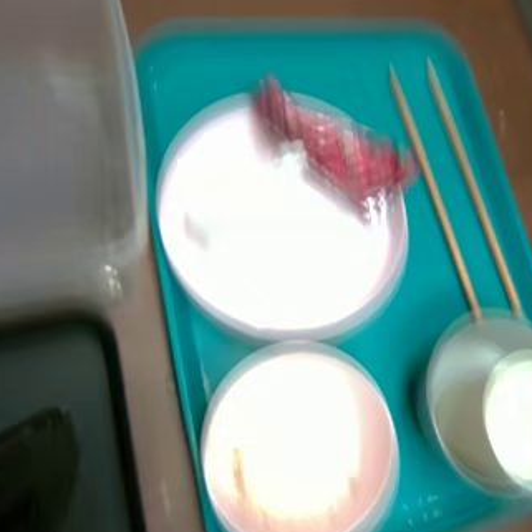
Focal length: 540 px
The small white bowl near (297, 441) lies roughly 10.9in from the fingertips.
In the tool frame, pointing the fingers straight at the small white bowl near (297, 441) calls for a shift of 1.0in to the left and 7.8in down.
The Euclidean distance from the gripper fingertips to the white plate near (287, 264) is 12.1in.
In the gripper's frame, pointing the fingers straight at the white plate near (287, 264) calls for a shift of 1.5in to the left and 4.5in down.
